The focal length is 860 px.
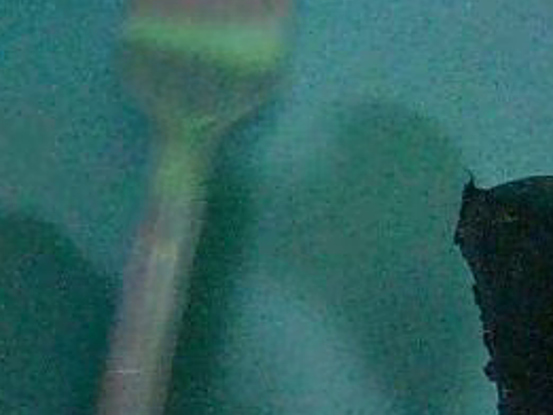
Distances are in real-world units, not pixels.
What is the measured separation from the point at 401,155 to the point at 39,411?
0.190 feet

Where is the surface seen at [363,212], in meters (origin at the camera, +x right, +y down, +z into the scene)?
(0.011, 0.001, 0.117)

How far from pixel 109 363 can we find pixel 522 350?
4.6 cm

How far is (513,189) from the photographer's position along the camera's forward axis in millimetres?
99

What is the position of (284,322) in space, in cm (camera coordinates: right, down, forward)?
(0.1, 1.4, 11.0)

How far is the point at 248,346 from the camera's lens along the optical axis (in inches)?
4.25

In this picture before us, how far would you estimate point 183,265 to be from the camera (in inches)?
4.32

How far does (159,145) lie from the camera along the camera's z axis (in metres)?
0.114

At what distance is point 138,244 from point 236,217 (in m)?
0.013

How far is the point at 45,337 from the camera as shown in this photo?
10.3 centimetres

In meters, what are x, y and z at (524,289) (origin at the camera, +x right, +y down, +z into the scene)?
(0.025, 0.008, 0.094)

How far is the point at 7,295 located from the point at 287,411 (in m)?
0.037

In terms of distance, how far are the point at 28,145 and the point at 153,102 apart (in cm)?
1.8

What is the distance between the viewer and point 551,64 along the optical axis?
0.123 m

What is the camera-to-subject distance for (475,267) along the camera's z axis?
0.102m

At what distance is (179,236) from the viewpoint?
111 millimetres

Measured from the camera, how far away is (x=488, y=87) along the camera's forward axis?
0.402ft
